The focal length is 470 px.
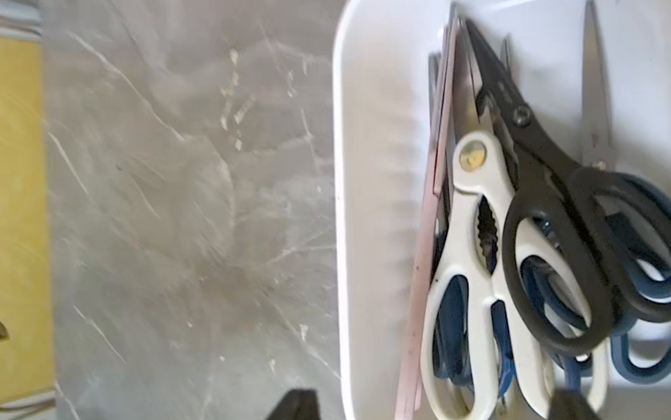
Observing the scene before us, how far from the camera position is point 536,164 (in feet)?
0.643

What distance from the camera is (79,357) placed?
23.30 inches

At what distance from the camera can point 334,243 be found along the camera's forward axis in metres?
0.330

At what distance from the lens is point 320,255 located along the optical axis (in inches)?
13.36

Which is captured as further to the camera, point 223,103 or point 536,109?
point 223,103

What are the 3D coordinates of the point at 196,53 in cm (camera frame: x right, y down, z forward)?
(-11.7, -13.0, 42.4)

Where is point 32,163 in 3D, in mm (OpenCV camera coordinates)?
(-373, -61, 668)

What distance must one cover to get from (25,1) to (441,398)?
0.718 m

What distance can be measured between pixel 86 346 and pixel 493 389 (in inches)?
19.57

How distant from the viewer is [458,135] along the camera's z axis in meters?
0.247

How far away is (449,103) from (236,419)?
0.295m

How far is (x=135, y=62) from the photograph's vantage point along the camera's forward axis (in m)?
0.491

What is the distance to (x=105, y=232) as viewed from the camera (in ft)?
1.774

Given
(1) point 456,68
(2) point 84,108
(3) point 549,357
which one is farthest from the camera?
(2) point 84,108

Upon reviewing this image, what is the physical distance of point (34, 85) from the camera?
667 mm

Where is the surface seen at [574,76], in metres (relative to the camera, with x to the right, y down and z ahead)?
(0.122, -0.063, 0.216)

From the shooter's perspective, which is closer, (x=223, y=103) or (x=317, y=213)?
(x=317, y=213)

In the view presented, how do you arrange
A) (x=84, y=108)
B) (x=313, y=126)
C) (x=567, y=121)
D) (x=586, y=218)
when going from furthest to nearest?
(x=84, y=108) → (x=313, y=126) → (x=567, y=121) → (x=586, y=218)

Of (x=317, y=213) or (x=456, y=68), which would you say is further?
(x=317, y=213)

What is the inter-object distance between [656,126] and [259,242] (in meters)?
0.283

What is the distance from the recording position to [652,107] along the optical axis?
0.633 ft

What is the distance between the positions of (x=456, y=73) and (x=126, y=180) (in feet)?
1.240

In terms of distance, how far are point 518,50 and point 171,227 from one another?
343 millimetres
